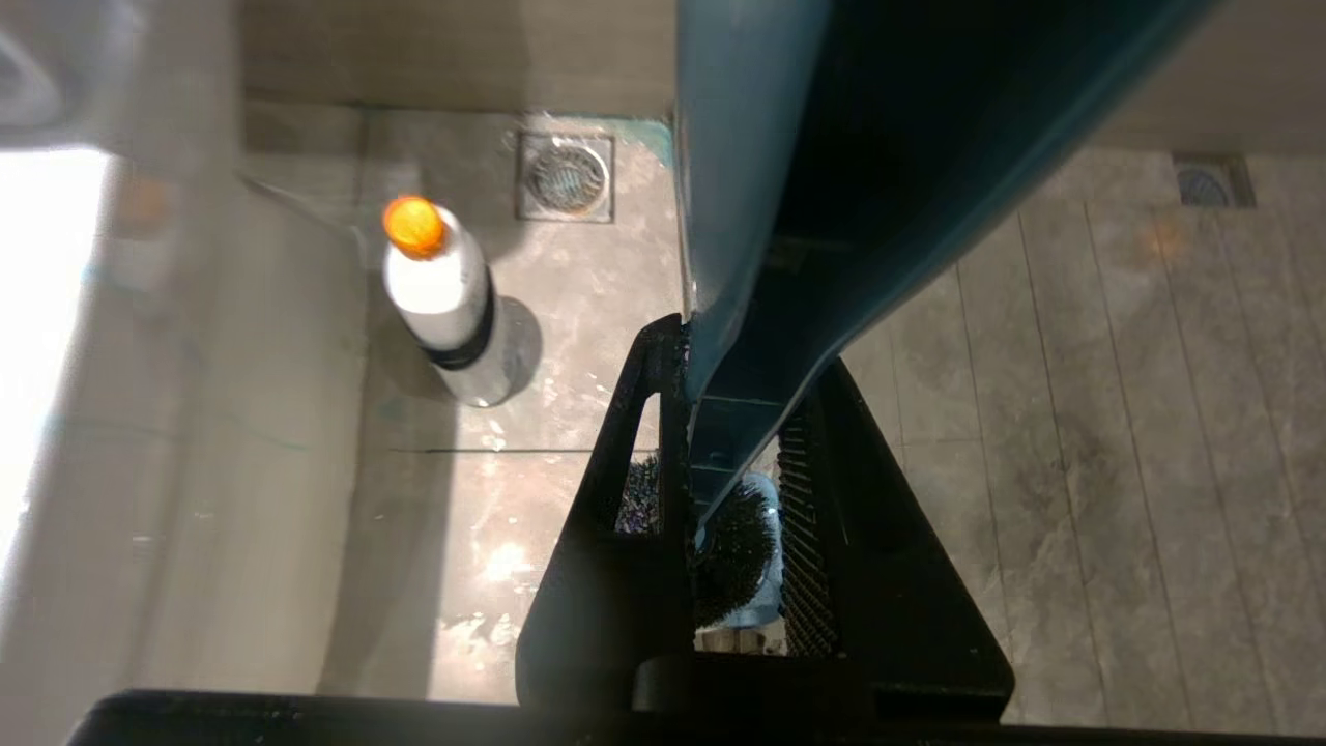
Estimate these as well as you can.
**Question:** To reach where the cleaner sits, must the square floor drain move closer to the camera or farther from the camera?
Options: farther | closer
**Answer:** closer

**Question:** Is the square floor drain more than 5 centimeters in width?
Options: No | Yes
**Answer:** Yes

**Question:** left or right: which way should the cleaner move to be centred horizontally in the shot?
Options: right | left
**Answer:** right

